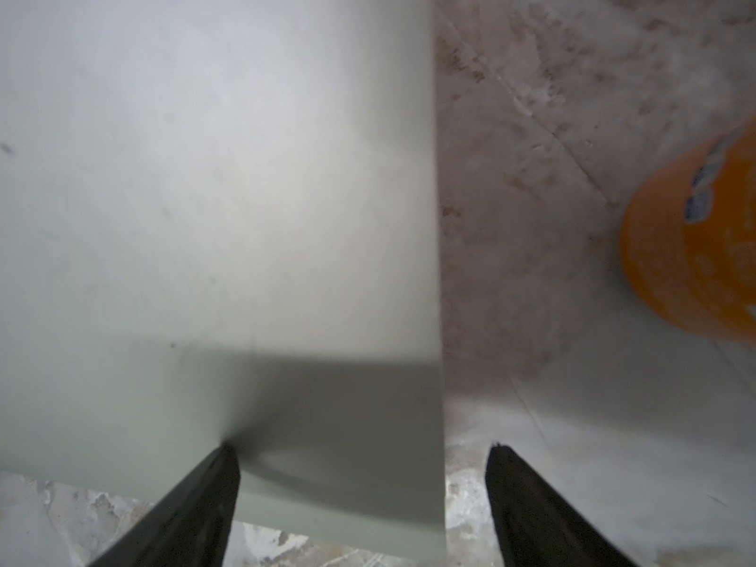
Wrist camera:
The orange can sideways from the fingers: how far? right by 87 mm
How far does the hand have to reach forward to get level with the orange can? 12 mm
